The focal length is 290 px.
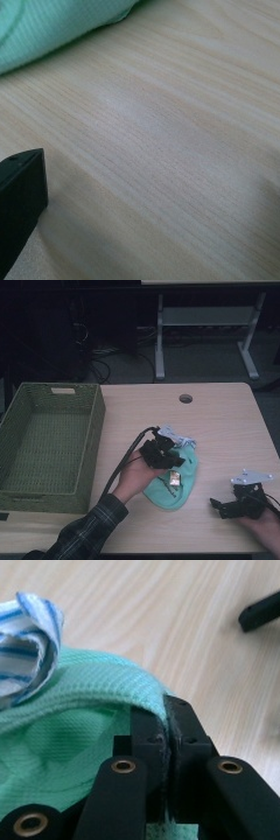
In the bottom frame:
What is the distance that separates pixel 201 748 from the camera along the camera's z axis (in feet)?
0.258

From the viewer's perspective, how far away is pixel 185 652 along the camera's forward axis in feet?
0.739

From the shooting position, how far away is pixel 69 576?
23.9cm

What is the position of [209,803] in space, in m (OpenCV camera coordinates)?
(0.017, 0.025, 0.071)

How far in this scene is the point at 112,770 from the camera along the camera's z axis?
69 millimetres

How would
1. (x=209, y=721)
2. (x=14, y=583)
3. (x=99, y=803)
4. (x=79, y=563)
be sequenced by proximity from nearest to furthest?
(x=99, y=803)
(x=209, y=721)
(x=14, y=583)
(x=79, y=563)

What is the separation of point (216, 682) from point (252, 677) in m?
0.032

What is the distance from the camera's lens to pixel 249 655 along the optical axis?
9.31 inches

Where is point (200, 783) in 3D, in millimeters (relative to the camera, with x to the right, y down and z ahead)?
(16, 22, 78)

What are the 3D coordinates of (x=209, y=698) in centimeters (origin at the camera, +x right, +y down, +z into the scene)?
(5.0, -0.1, 21.0)

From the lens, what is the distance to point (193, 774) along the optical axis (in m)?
0.079

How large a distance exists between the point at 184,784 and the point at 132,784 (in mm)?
21

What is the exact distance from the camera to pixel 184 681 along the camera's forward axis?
0.213 metres

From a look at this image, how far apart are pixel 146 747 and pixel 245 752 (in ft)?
0.452

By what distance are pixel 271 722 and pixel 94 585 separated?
0.175m

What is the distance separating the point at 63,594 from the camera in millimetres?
229

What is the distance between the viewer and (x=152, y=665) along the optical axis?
0.214 meters

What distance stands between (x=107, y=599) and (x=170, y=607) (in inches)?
2.08

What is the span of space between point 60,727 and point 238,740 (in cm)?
11.7

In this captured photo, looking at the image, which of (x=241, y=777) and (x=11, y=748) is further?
(x=11, y=748)

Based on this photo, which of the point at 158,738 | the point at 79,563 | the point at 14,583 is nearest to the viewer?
the point at 158,738

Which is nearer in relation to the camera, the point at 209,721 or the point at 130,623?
the point at 209,721

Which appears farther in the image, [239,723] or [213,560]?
[213,560]
